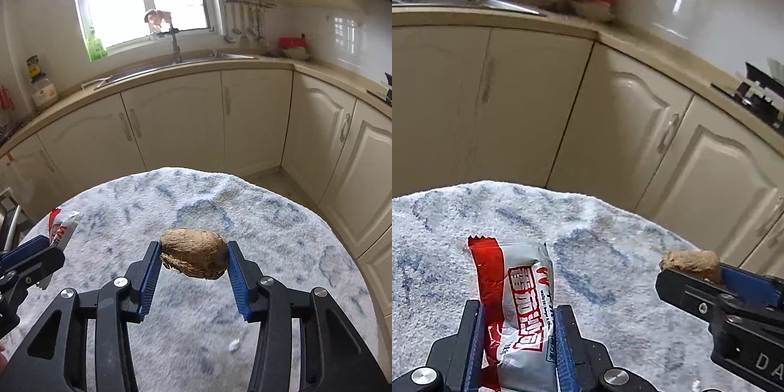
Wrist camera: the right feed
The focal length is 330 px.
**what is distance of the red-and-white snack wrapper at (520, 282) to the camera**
Its depth is about 128mm.

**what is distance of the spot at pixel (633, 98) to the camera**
Its depth is about 1059mm.

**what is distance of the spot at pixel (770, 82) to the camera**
Its depth is about 866mm.

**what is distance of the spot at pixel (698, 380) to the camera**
Its depth is about 227mm.

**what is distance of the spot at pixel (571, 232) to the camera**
Its depth is about 306mm.

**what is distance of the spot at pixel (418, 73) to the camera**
Its depth is about 684mm.

